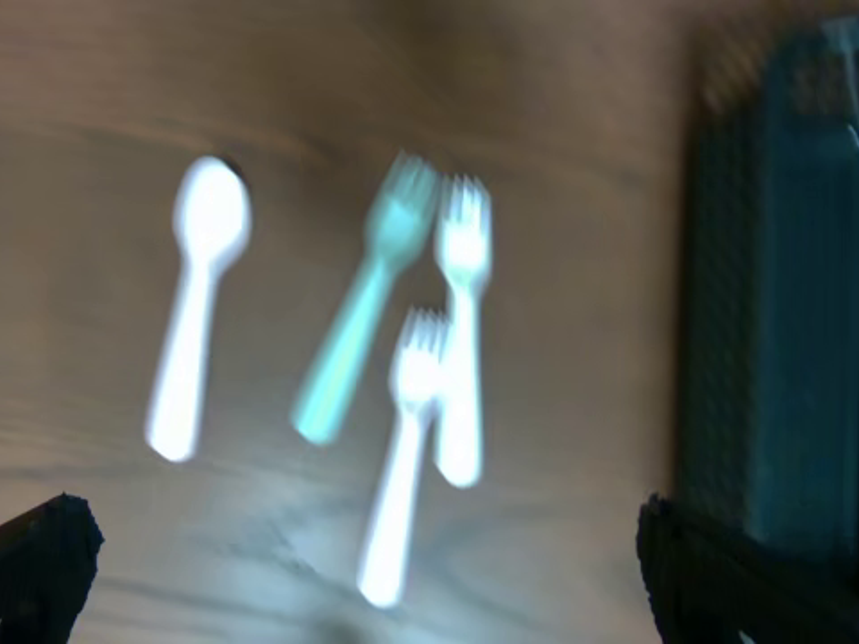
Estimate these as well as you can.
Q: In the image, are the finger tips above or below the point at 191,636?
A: Above
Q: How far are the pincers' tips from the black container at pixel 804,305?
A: Roughly 33.7 centimetres
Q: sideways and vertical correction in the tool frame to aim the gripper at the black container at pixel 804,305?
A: 24.7 centimetres to the right, 5.9 centimetres down
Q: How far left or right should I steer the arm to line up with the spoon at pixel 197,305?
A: 8.9 centimetres to the left
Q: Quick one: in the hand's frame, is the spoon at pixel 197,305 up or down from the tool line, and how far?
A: 6.0 centimetres down
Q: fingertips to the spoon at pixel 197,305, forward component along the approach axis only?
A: Roughly 22.1 centimetres
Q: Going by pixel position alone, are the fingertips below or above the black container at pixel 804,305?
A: Below
